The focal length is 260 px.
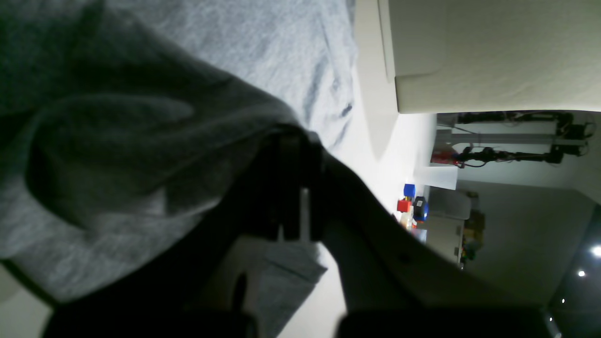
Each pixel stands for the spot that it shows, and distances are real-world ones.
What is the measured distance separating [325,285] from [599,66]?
0.633 metres

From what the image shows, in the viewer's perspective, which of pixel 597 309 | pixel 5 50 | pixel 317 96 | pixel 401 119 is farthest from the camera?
pixel 597 309

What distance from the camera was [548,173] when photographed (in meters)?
3.516

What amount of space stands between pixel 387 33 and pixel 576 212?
15.223 feet

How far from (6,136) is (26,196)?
2.3 cm

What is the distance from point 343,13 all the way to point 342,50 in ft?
0.149

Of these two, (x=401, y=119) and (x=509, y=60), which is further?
(x=401, y=119)

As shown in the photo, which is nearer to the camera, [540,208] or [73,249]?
[73,249]

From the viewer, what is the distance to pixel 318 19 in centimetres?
28.6

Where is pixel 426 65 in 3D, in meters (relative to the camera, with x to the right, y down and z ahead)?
(0.272, -0.227, 0.560)

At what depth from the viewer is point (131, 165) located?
11.3cm

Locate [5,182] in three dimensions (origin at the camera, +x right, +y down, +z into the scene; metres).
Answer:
(-0.107, 0.005, 0.091)

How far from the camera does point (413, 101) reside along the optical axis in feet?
2.038

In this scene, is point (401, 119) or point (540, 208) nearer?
point (401, 119)

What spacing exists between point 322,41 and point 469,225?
458.7cm

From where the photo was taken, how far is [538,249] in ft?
11.838

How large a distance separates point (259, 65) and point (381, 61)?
1.209ft

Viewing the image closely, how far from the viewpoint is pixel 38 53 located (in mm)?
97

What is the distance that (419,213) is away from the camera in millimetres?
979

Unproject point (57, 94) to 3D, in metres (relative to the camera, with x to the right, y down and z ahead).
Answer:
(-0.099, -0.030, 0.103)

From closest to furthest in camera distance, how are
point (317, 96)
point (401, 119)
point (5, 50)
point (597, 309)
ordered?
point (5, 50) < point (317, 96) < point (401, 119) < point (597, 309)

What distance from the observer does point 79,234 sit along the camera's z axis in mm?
114

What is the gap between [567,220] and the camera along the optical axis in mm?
3446
